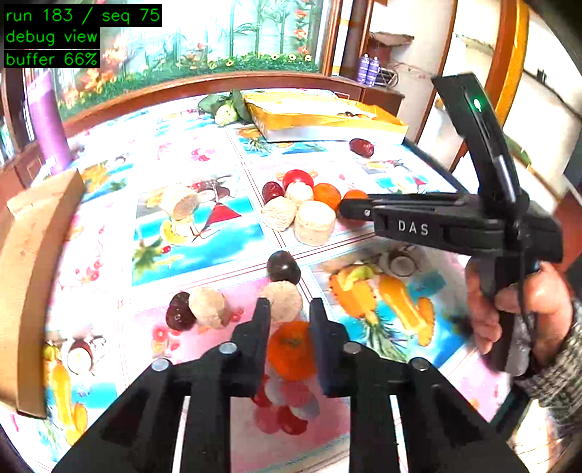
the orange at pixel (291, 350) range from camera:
11.0 centimeters
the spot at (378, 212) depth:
12.6 centimeters
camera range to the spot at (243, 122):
37.5 centimeters
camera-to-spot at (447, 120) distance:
97.5 centimeters
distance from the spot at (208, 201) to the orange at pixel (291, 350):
16.8 centimeters
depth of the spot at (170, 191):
18.3 centimeters
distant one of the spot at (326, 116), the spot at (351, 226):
the spot at (326, 116)
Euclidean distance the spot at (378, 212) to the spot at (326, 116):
24.3 centimeters
